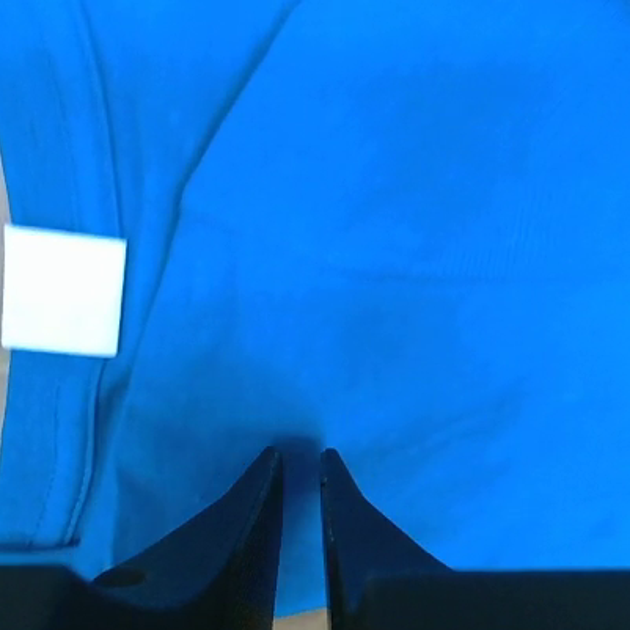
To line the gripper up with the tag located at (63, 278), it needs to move 5cm left.
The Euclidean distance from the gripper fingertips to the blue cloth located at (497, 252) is 7cm.
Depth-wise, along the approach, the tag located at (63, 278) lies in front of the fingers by 2cm.
